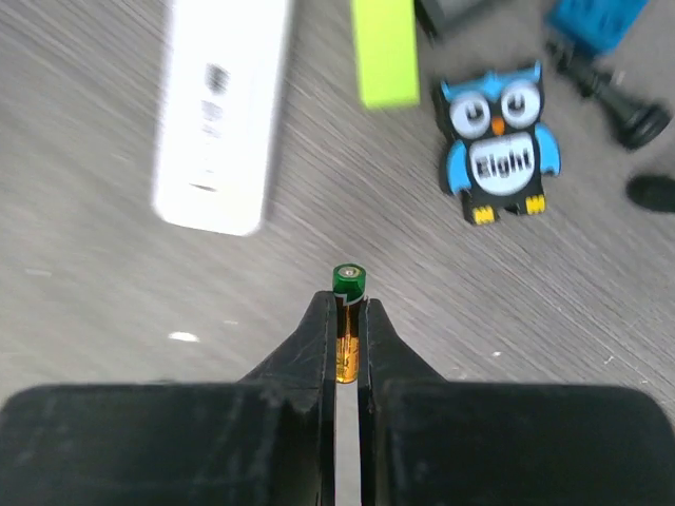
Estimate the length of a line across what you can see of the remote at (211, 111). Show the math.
True span ~ 5.4 cm
Edges: (160, 105), (277, 119)
Span in the image = sqrt((277 - 160)**2 + (119 - 105)**2) = 118 px
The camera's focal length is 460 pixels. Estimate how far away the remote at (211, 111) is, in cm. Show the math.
Distance = focal length * true span / span in the image = 460 * 5.4 / 118 = 21.1 cm
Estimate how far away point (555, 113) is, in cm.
22.3
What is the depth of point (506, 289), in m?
0.242
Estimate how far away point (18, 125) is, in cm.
22.3
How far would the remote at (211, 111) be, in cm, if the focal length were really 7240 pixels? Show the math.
Distance = focal length * true span / span in the image = 7240 * 5.4 / 118 = 331.3 cm
